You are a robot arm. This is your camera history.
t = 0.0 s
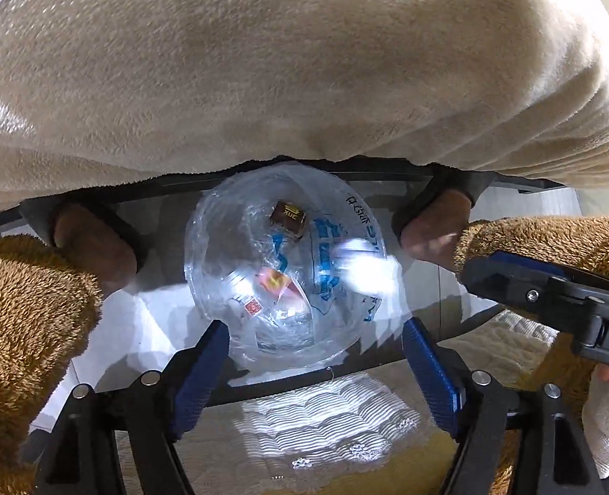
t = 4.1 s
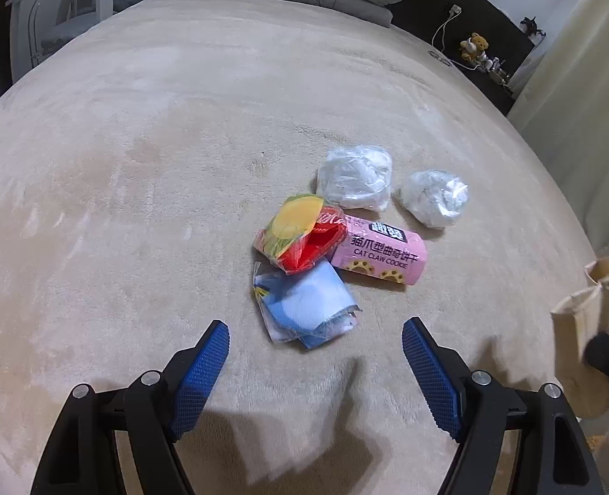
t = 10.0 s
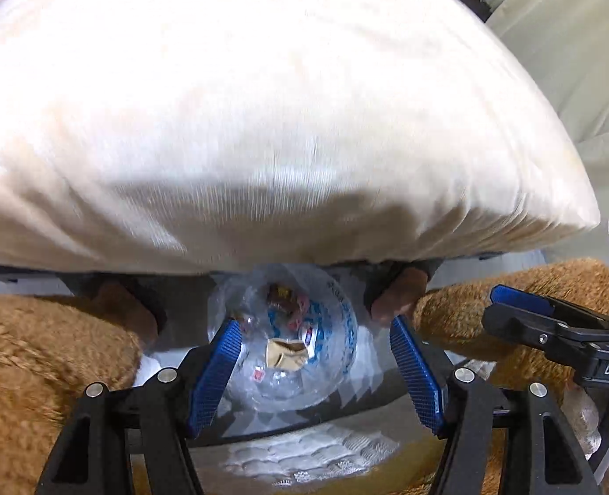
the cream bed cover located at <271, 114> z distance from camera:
12.1 cm
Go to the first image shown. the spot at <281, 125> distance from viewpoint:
9.8 cm
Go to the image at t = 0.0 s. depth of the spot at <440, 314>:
55.1 cm
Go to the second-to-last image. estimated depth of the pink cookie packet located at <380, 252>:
15.7 cm
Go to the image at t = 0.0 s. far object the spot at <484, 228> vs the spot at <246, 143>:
the spot at <484, 228>
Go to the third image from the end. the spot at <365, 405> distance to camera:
29.9 cm
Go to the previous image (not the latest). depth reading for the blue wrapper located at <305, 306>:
13.3 cm
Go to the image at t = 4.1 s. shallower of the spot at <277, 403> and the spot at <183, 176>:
the spot at <277, 403>
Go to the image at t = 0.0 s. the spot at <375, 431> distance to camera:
24.9 cm
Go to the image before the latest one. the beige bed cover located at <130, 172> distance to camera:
16.0 cm
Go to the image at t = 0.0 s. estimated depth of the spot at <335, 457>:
21.3 cm
